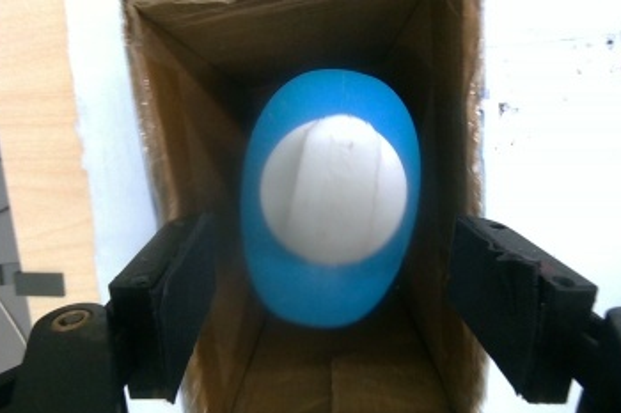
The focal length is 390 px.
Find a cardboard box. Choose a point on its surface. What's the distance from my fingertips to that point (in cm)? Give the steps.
Where the fingertips would meet: pixel (326, 238), depth ≈ 11.4 cm
Cardboard box: pixel (391, 369), depth ≈ 16.1 cm
Ahead = object depth - fingertip depth = 16.1 - 11.4 = 4.7 cm
Right of the fingertips ≈ 3.2 cm
Down from the fingertips ≈ 5.8 cm
Total distance = sqrt(ahead^2 + right^2 + down^2) = sqrt(4.7^2 + 3.2^2 + 5.8^2) = 8.1 cm
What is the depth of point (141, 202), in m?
0.295
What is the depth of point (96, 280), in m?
0.324
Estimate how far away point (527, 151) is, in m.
0.263
